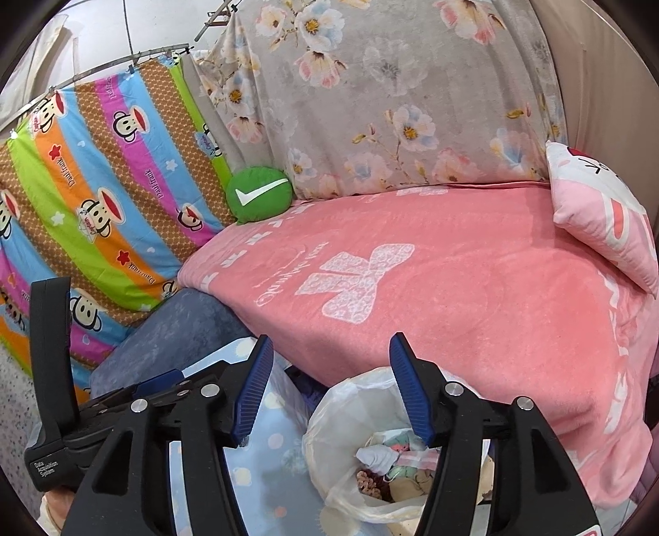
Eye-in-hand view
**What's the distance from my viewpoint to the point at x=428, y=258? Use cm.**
54.1

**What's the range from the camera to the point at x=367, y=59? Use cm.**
60.8

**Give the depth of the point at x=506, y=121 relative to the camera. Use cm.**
52.2

